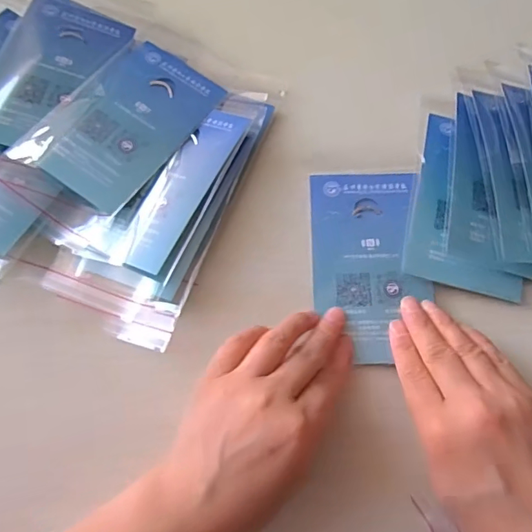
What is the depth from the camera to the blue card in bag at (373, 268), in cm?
33.8
